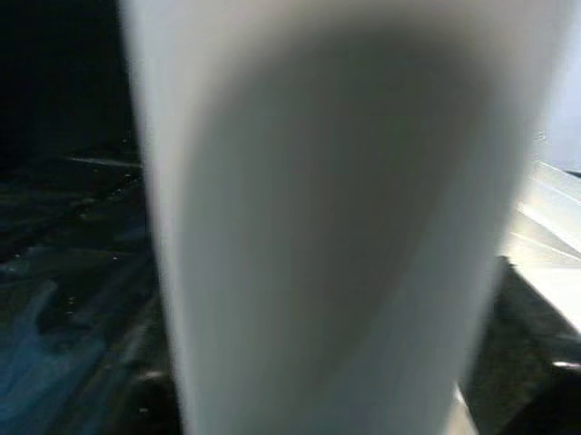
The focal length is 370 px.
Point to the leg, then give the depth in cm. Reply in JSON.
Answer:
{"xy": [327, 227], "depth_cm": 5.5}

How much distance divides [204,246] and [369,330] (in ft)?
0.198

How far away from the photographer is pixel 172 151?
73 mm

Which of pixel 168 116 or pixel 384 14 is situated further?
pixel 384 14

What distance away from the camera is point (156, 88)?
8.0 cm

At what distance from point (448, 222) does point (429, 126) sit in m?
0.016

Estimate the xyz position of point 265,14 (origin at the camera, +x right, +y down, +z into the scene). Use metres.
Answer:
(-0.007, -0.054, 0.097)

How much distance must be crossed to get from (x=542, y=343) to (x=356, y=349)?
51 mm

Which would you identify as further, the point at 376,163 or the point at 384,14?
the point at 384,14

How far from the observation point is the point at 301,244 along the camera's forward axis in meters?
0.056

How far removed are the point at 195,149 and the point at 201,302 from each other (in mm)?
27

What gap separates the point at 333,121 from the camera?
5.3cm

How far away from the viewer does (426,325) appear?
6.4 centimetres

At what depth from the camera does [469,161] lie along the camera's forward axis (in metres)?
0.079

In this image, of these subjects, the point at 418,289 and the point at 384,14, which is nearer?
the point at 418,289

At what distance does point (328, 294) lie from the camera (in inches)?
2.48

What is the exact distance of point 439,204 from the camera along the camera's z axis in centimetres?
6.0

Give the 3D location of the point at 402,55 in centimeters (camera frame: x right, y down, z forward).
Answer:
(1.8, -2.7, 6.1)
